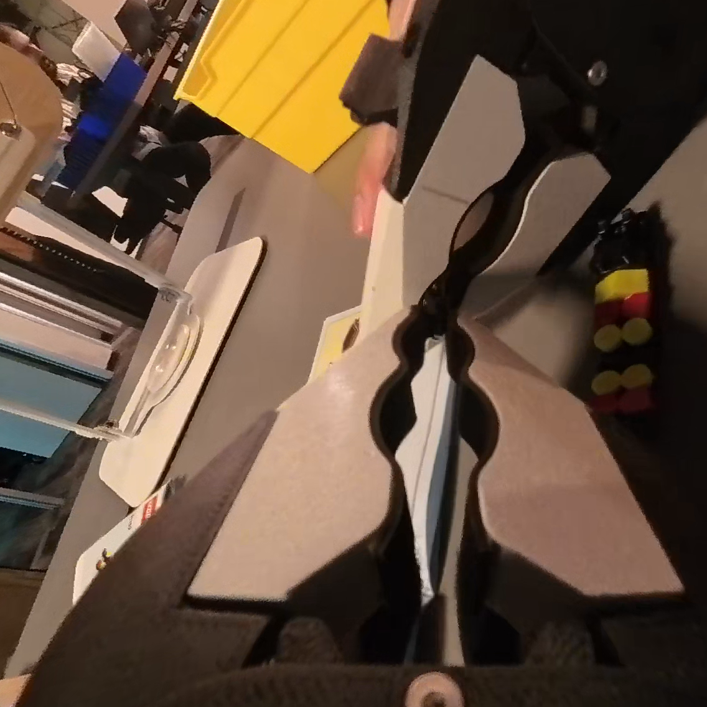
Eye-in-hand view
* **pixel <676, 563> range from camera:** 6.1 cm.
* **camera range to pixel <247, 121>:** 37.5 cm.
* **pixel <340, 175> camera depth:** 37.1 cm.
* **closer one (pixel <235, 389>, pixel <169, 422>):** Pixel <235, 389>.
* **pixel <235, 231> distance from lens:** 51.6 cm.
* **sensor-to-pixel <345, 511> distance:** 7.6 cm.
